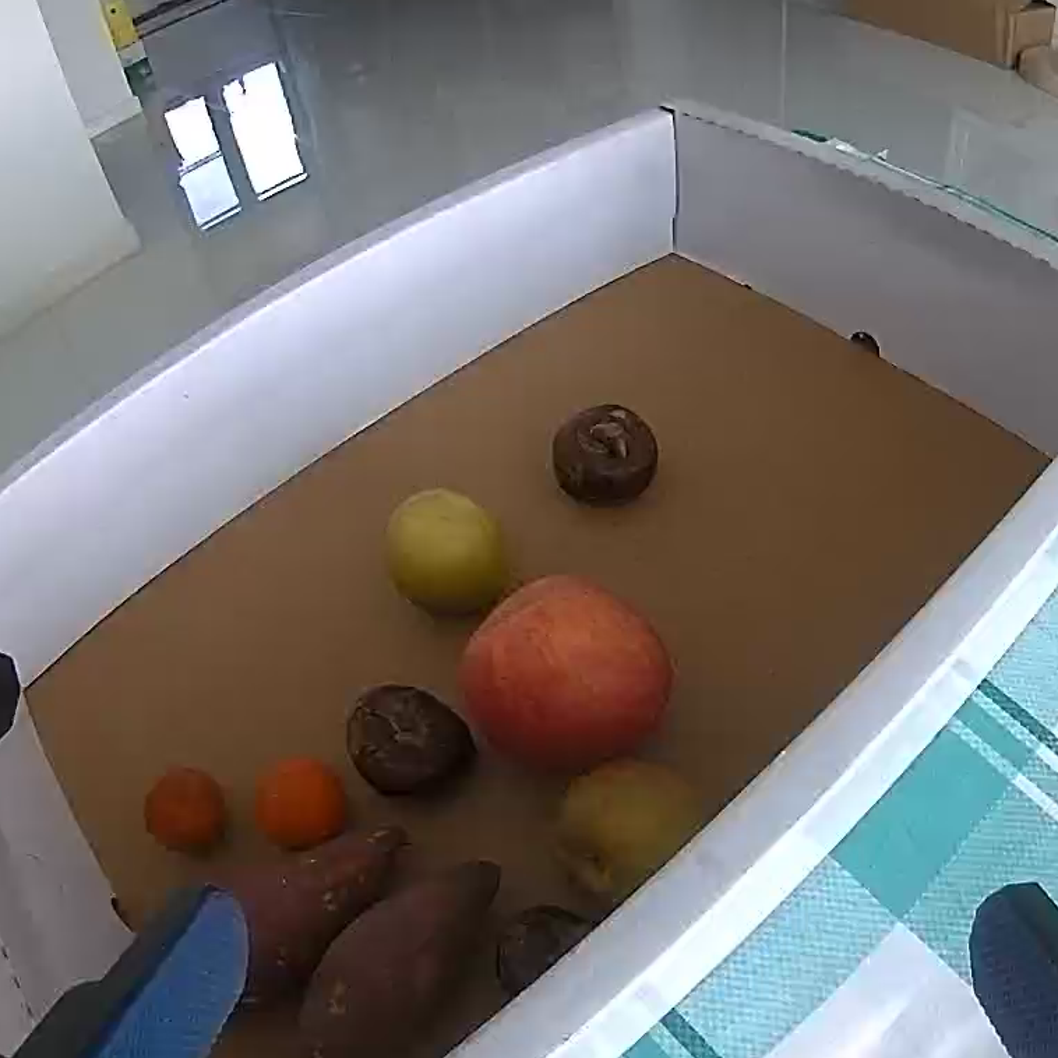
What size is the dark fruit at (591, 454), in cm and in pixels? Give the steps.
Actual size: about 4.5 cm
Edges: (553, 454), (658, 454)
Size in pixels = 658 - 553 = 105 px
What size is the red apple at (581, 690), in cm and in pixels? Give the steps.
Actual size: about 6.4 cm
Edges: (486, 619), (645, 739)
Size in pixels = sqrt((645 - 486)^2 + (739 - 619)^2) = 199 px
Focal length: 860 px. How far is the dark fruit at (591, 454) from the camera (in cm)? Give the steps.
Distance = focal length * actual size / size in pixels = 860 * 4.5 / 105 = 36.9 cm
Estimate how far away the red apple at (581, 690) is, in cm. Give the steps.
Distance = focal length * actual size / size in pixels = 860 * 6.4 / 199 = 27.7 cm
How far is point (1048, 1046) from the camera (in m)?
0.08
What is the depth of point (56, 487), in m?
0.31
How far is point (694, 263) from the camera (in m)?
0.48
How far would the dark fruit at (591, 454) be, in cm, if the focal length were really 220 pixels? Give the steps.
Distance = focal length * actual size / size in pixels = 220 * 4.5 / 105 = 9.4 cm
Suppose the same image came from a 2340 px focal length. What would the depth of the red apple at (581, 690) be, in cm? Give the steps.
Distance = focal length * actual size / size in pixels = 2340 * 6.4 / 199 = 75.3 cm
